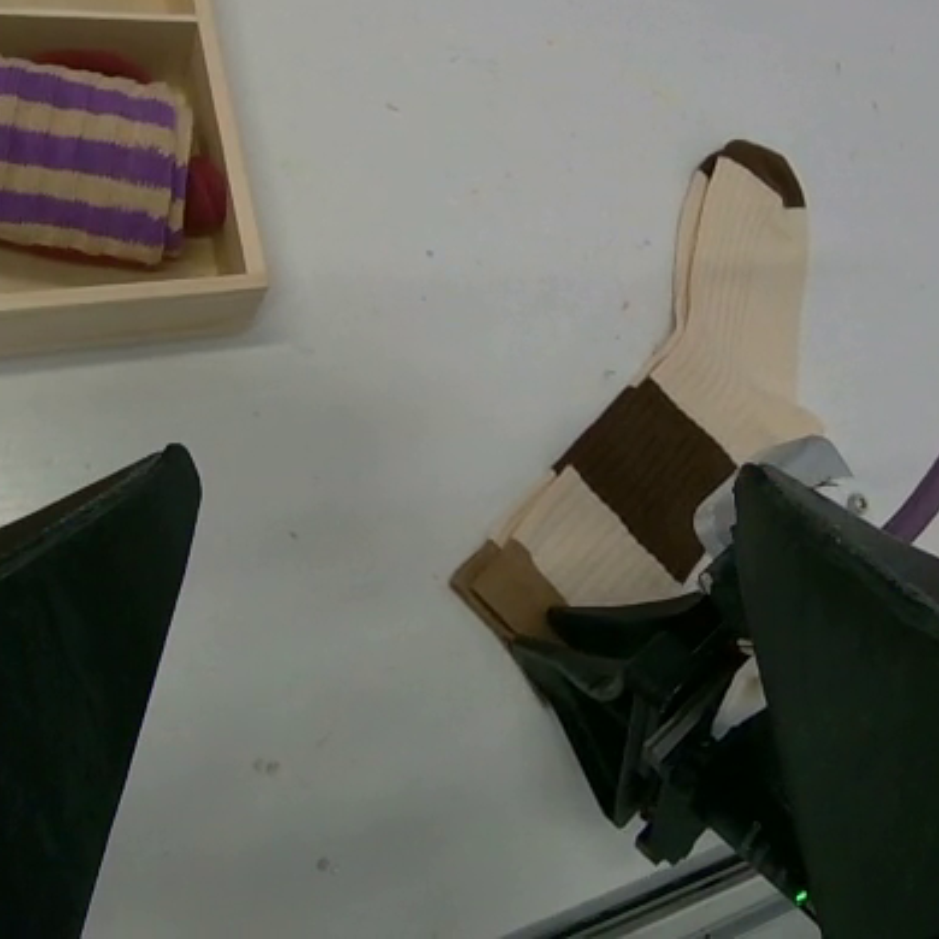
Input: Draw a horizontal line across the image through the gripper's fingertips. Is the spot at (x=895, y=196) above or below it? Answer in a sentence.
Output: The spot at (x=895, y=196) appears above the gripper's fingertips in the image.
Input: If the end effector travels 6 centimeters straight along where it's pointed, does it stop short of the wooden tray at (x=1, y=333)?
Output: Yep
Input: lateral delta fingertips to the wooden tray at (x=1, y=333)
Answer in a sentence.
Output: To be in line with the wooden tray at (x=1, y=333), the fingertips should slide 16.7 centimeters left.
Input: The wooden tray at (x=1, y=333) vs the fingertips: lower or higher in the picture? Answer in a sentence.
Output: In the picture, the wooden tray at (x=1, y=333) appears higher than the fingertips.
